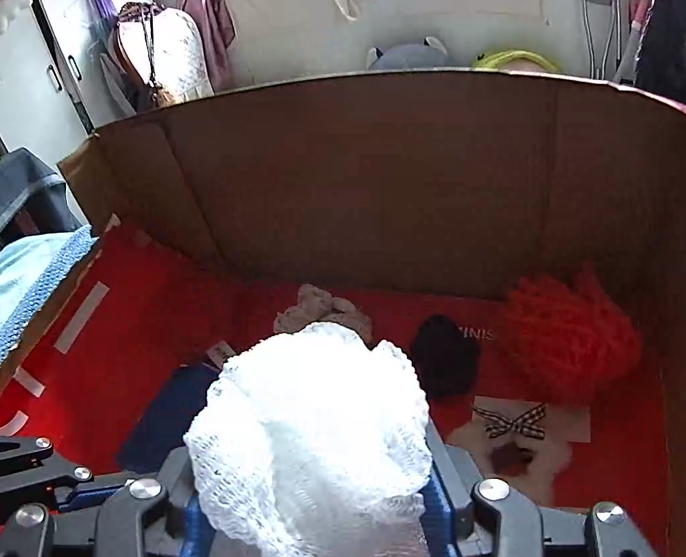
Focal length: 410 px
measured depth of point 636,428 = 15 centimeters
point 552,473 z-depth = 15 centimeters
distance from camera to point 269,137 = 20 centimeters
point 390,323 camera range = 24 centimeters
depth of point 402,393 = 10 centimeters
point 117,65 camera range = 130 centimeters
